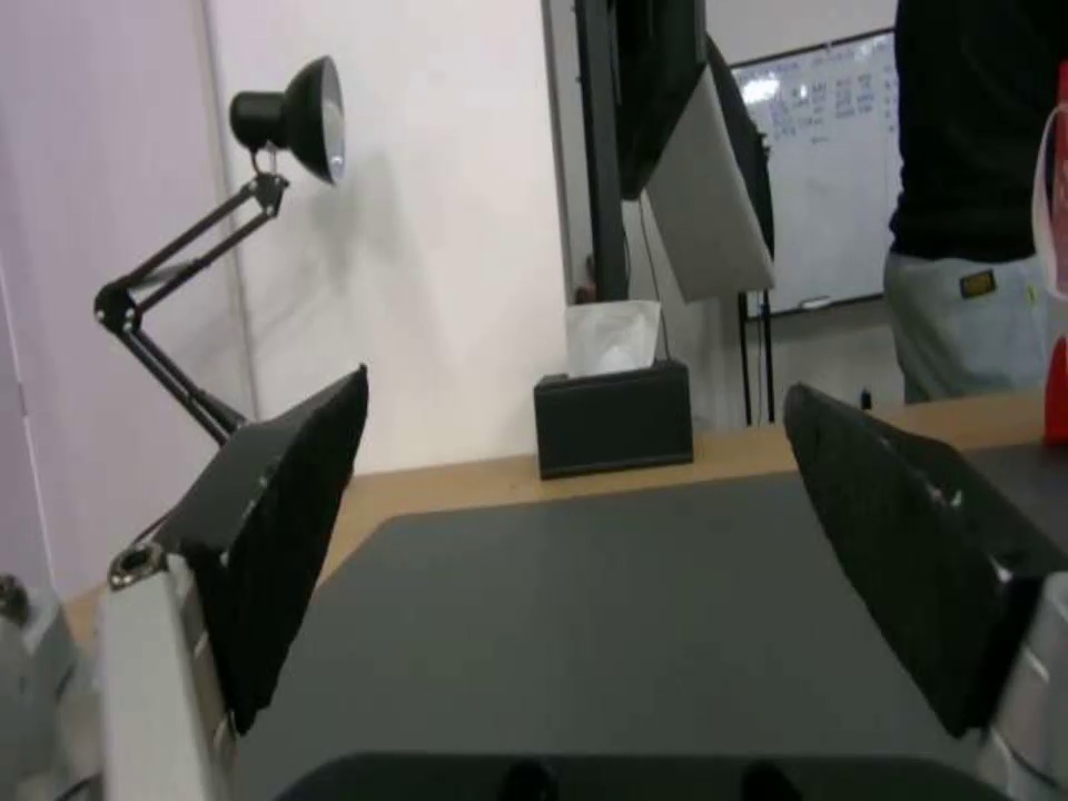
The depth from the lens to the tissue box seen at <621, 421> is 27.7 in.
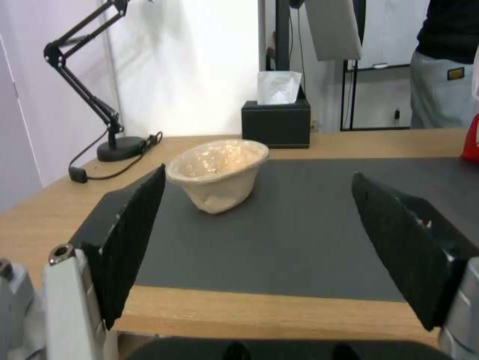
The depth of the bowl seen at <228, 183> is 16.6 in.
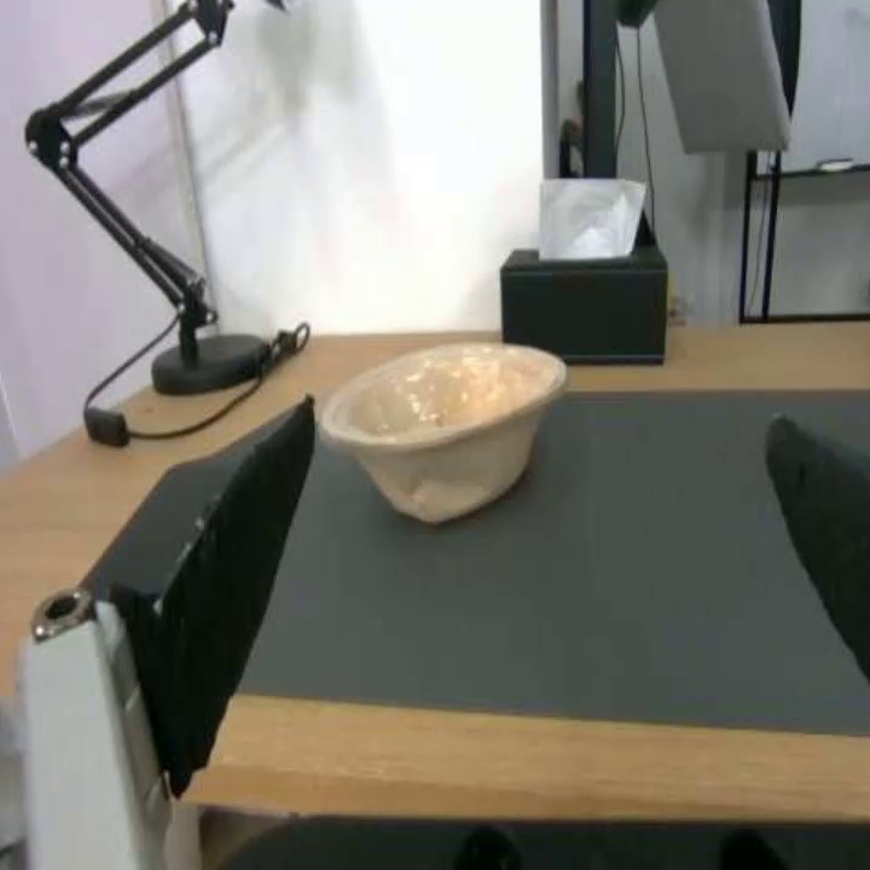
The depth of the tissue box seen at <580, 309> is 28.3 in.
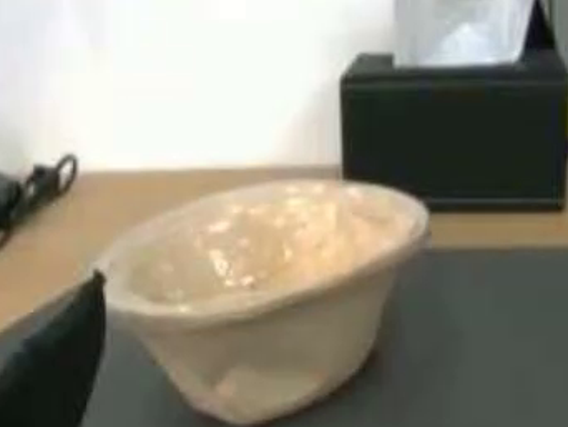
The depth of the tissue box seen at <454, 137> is 28.3 in.
